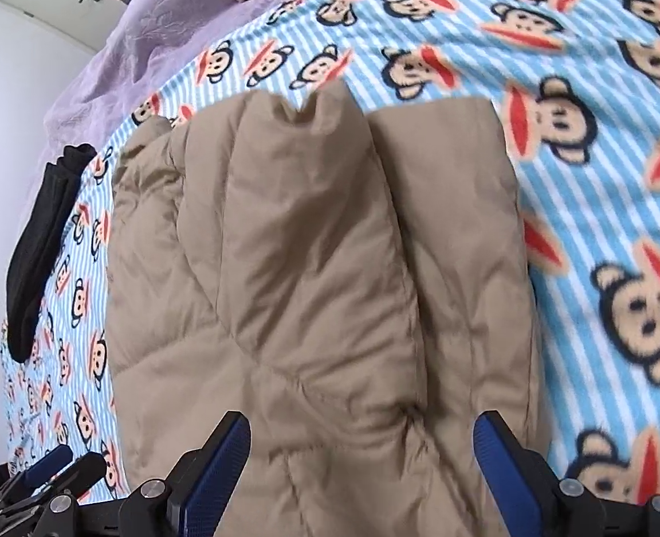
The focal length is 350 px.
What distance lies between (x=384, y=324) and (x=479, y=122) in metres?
0.109

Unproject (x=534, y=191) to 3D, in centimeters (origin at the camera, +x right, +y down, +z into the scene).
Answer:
(12.8, -5.4, 19.4)

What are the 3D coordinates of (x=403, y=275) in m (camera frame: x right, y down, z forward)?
(0.031, 0.003, 0.148)

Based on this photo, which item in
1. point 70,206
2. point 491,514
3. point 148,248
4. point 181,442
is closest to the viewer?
point 491,514

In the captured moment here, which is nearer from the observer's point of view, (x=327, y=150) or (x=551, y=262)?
(x=327, y=150)

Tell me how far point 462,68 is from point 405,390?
0.257 m

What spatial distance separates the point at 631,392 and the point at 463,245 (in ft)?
0.431

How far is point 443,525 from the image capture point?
0.381ft

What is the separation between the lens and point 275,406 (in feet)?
0.471

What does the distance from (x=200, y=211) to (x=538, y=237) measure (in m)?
0.191

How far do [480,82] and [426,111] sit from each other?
11.9 centimetres

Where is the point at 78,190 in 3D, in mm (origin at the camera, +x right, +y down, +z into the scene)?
(-505, -177, 566)

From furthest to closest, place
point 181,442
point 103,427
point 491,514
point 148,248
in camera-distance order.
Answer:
point 103,427 > point 148,248 > point 181,442 > point 491,514

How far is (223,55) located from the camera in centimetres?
46.0

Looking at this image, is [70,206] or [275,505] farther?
[70,206]

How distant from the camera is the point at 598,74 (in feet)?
0.577

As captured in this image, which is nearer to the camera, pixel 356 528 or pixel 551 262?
pixel 356 528

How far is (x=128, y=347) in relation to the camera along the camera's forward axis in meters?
0.191

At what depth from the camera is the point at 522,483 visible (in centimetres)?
6.3

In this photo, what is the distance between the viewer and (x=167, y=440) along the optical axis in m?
0.161

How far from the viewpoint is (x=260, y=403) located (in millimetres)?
145

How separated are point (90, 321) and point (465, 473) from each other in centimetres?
48.0

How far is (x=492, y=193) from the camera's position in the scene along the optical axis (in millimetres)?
142
